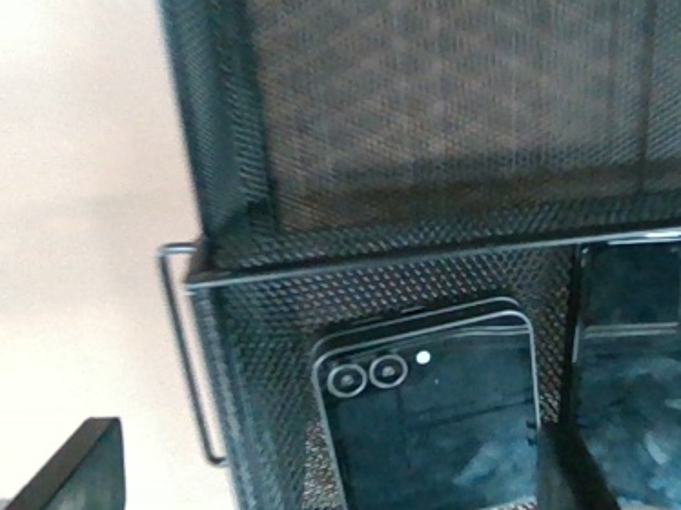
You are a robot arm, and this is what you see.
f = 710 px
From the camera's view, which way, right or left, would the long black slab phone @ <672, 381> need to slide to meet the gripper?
left

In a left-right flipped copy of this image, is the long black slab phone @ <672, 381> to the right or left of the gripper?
left

